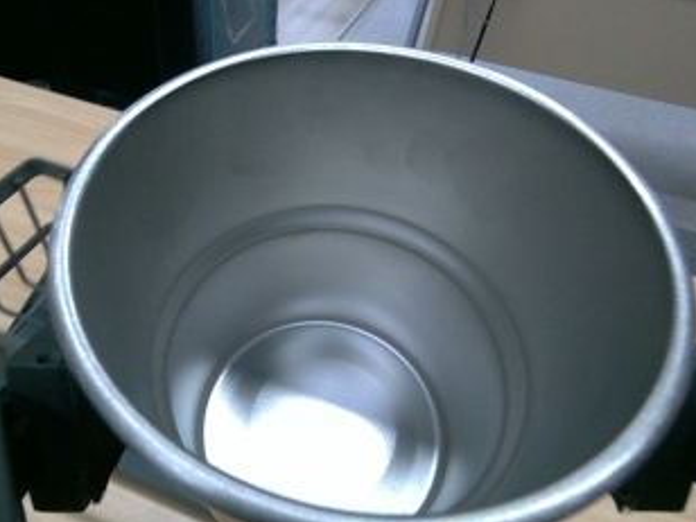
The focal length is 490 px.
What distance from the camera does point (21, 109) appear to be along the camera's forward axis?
42.8 centimetres

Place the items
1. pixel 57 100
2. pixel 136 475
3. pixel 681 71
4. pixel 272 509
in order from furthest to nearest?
pixel 681 71, pixel 57 100, pixel 136 475, pixel 272 509

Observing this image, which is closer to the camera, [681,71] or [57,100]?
[57,100]

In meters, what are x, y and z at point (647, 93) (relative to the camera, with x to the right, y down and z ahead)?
(0.785, -0.442, 1.389)

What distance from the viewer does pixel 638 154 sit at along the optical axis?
184.6cm

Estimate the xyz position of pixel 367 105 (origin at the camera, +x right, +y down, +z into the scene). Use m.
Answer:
(0.003, -0.026, 0.084)

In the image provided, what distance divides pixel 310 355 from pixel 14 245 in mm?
310

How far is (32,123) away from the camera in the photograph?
16.36 inches

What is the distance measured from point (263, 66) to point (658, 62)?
1545 mm

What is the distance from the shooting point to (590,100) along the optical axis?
2.108m

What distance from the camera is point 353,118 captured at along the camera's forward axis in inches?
3.35

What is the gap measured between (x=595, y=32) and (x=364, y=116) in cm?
146.2

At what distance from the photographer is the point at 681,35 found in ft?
4.161

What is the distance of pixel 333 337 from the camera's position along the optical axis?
4.28 inches

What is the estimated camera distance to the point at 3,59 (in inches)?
43.09

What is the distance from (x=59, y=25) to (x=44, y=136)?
3.128ft
